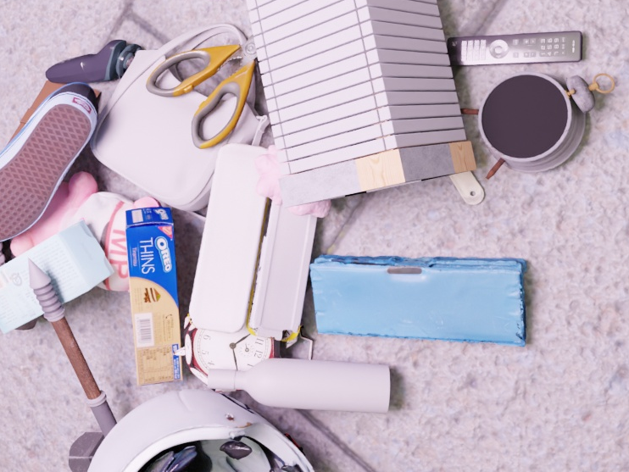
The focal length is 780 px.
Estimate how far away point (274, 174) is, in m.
0.814
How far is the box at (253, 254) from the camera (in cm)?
85.9
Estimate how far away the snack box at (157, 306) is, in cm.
90.9
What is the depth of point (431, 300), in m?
0.813
